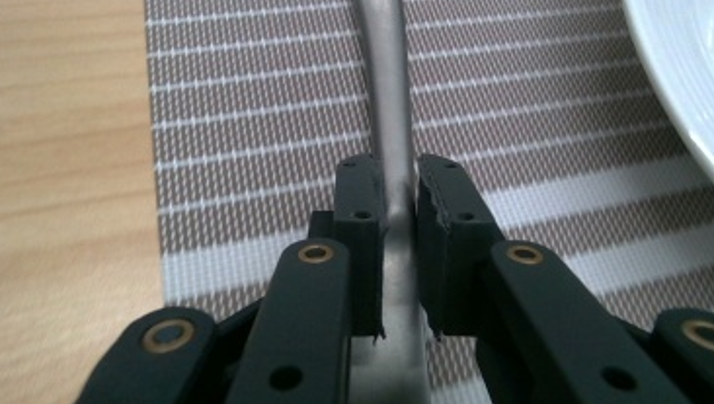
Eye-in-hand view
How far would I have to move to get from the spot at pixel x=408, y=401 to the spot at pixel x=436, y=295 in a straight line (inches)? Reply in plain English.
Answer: approx 0.9 inches
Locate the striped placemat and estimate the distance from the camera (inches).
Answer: x=248, y=110, 4.9 inches
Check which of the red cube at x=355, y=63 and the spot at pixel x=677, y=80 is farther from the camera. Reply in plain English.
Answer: I can't answer that: there isn't a red cube in the photo.
